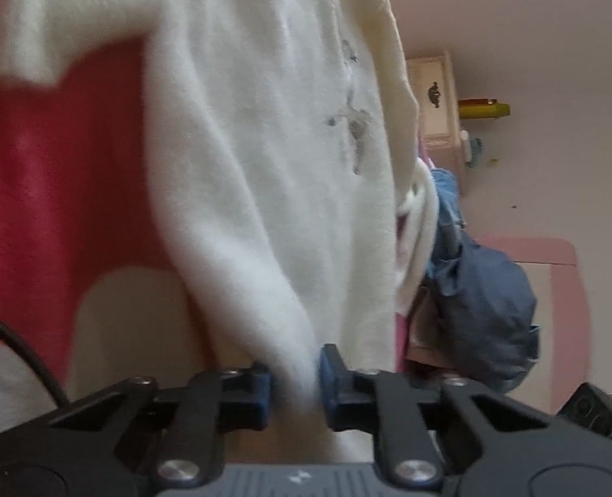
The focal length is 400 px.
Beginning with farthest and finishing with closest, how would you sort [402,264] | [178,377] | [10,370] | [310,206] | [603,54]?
[603,54] > [402,264] > [310,206] > [178,377] > [10,370]

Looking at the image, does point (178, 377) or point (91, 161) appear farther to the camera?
point (178, 377)

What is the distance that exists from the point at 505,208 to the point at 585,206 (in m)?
0.382

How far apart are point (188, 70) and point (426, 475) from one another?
0.154 metres

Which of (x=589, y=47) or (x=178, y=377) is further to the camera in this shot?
(x=589, y=47)

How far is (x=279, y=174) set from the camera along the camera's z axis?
0.771 ft

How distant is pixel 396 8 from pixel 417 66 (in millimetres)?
290

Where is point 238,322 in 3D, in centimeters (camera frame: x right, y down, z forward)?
(-2.1, 2.3, 12.6)

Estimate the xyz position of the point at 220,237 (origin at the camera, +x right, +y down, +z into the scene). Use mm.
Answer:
(-28, -4, 133)

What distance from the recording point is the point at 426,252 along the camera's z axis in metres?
0.584

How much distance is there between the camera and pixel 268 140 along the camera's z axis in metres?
0.231

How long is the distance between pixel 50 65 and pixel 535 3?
1.879 meters

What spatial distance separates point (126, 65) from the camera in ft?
0.450

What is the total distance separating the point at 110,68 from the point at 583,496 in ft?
0.609

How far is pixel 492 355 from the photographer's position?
23.36 inches

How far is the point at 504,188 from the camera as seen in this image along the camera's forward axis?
5.429 feet

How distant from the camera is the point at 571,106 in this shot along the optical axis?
5.271 ft

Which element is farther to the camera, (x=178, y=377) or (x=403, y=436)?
(x=178, y=377)

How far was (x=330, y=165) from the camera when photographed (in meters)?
0.317

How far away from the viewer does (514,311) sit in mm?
639

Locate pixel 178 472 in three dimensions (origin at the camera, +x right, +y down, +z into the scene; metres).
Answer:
(-0.022, 0.039, 0.060)

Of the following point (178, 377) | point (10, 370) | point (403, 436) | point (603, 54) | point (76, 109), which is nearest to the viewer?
point (403, 436)

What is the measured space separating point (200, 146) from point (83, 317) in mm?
75
